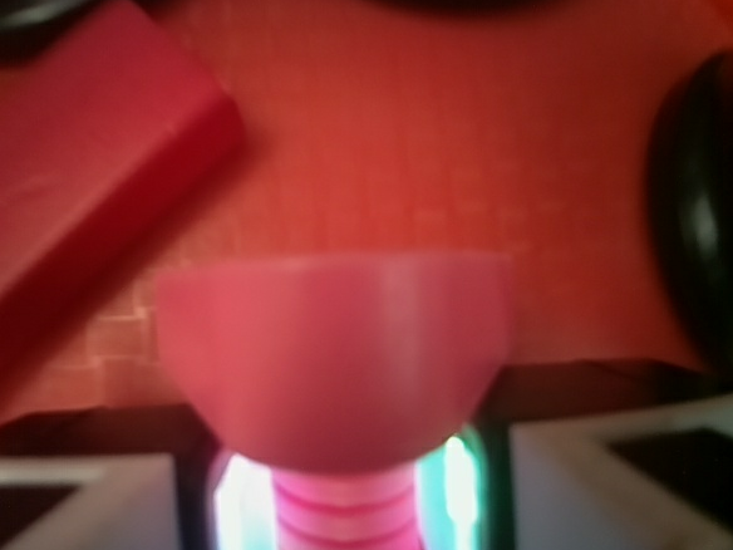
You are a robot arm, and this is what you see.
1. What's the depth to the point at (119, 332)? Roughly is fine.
8 centimeters
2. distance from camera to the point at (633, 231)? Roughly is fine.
9 centimeters
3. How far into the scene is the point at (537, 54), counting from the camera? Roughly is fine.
10 centimeters
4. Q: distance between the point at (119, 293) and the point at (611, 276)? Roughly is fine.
10 centimeters
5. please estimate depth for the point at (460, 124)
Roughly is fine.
9 centimeters
